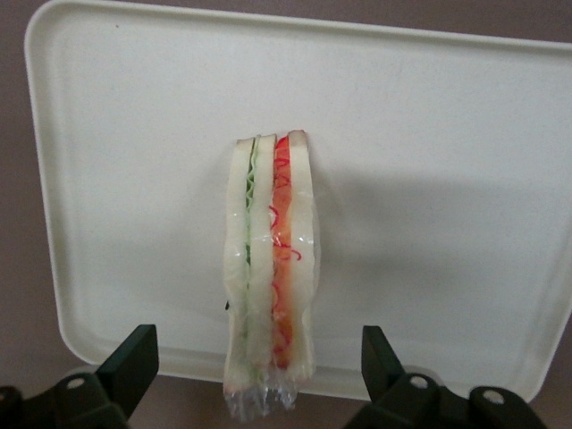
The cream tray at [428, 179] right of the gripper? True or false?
true
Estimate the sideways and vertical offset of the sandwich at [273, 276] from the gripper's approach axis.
0.5 centimeters to the right; 2.3 centimeters up
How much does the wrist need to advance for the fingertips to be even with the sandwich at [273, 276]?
about 1.1 centimeters
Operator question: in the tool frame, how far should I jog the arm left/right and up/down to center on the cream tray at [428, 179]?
10.6 centimeters to the right; 6.7 centimeters up
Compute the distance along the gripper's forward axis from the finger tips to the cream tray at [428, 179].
about 8.0 centimeters
